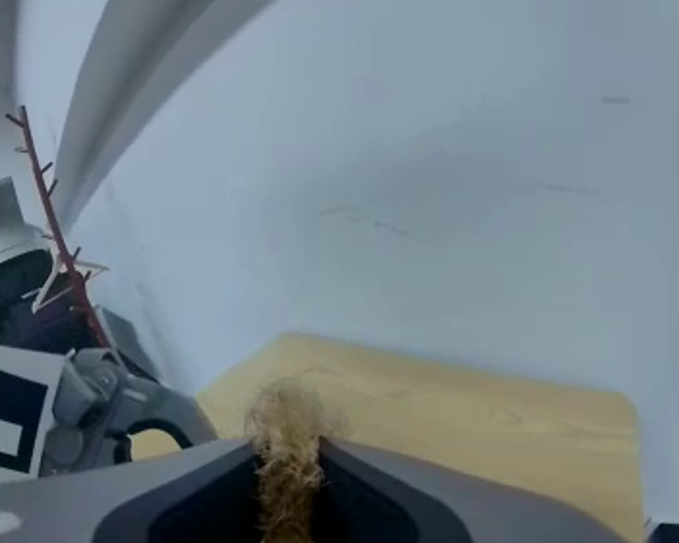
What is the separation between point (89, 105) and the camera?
0.620 metres

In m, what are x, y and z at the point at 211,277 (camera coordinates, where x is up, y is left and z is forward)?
(-0.012, 0.335, 0.722)

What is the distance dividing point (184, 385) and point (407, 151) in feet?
4.759

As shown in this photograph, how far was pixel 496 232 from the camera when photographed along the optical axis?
33.6cm

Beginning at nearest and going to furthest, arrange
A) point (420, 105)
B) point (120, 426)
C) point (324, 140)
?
point (120, 426) → point (420, 105) → point (324, 140)

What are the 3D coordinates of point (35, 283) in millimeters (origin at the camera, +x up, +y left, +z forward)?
(-24, 1212, 802)

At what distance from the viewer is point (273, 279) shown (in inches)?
23.08

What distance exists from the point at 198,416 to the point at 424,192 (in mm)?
347

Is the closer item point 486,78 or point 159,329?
point 486,78

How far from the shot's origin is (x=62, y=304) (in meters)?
0.870

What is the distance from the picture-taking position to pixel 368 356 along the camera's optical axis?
1.568 feet

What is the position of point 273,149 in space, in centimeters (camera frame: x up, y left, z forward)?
(20.7, 10.6, 46.6)

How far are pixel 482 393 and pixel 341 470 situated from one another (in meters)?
0.351

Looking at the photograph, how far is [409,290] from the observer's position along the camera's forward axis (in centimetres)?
43.0

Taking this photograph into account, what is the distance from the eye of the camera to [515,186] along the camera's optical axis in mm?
307

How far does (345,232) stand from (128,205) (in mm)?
888

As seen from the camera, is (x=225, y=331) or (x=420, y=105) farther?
(x=225, y=331)

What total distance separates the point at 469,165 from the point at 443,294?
0.171m

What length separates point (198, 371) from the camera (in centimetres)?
106.8

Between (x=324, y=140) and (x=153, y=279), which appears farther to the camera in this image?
(x=153, y=279)

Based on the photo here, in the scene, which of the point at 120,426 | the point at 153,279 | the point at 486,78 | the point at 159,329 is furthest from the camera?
the point at 159,329

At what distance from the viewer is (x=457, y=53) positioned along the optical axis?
28.1cm

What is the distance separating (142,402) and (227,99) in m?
0.524
